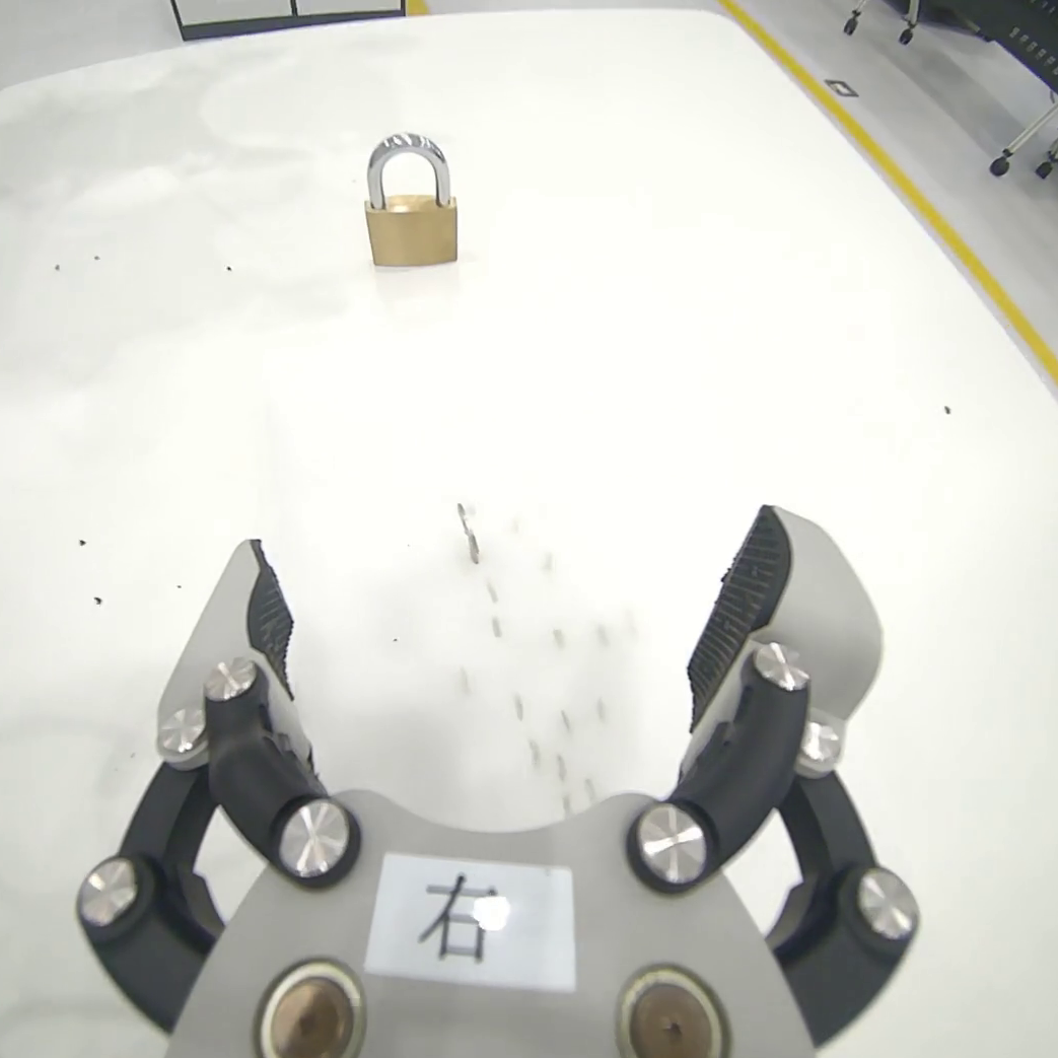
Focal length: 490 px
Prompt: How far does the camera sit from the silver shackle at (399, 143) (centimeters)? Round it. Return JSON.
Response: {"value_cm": 22}

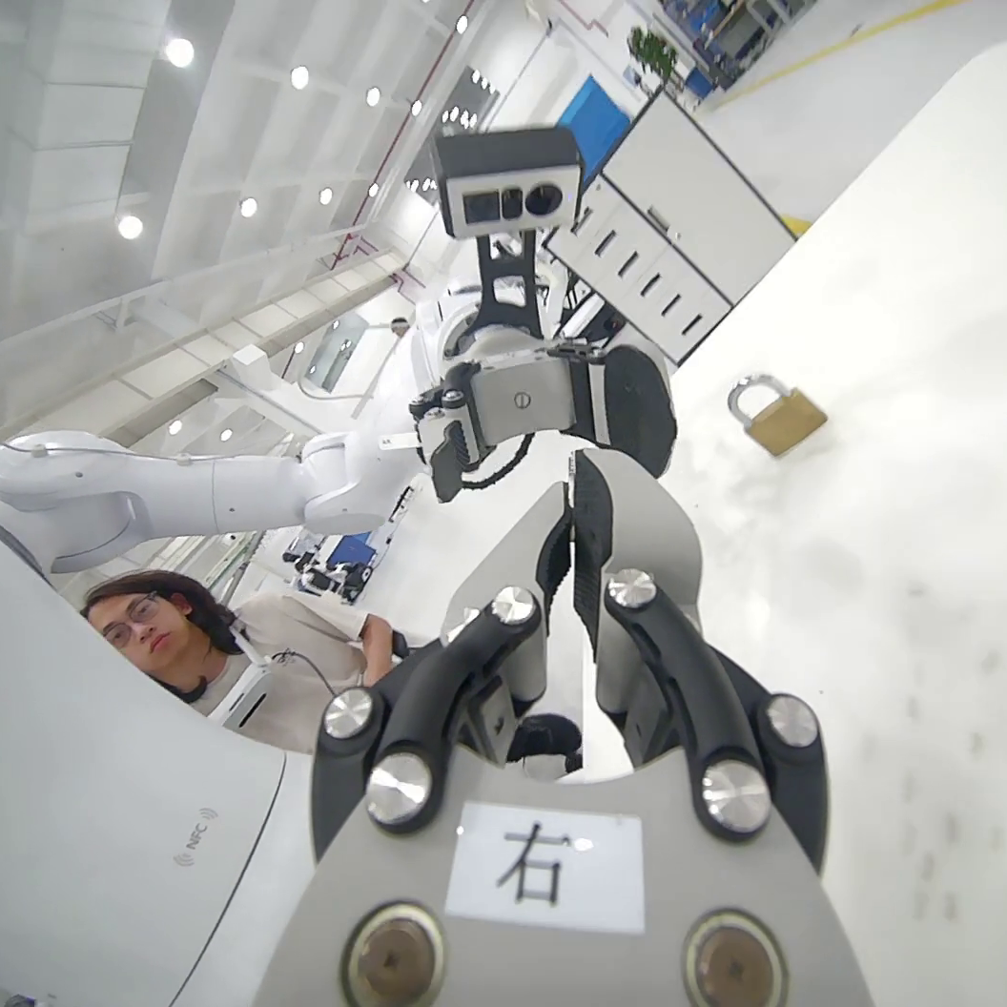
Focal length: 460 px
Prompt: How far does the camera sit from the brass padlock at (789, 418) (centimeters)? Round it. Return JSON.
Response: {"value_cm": 31}

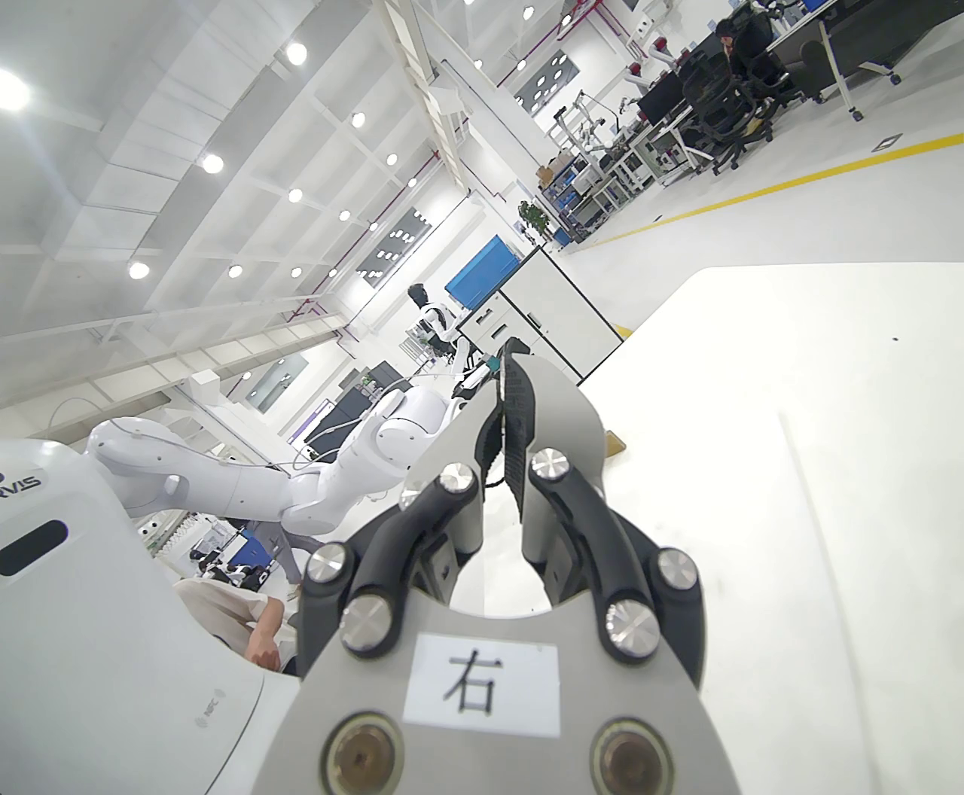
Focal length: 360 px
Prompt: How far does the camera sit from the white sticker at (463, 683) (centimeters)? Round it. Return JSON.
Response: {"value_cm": 5}

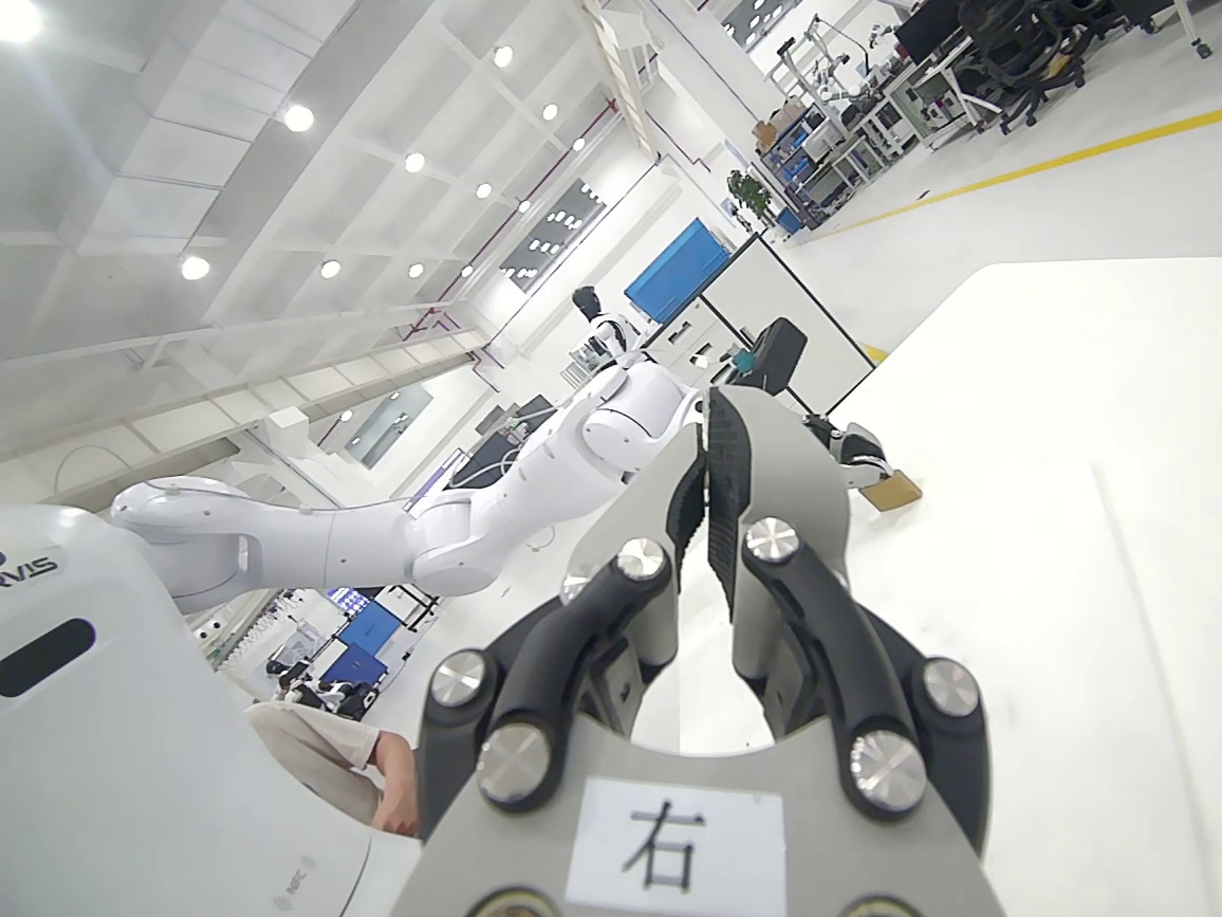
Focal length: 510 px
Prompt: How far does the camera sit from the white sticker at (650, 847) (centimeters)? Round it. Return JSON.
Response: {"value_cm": 5}

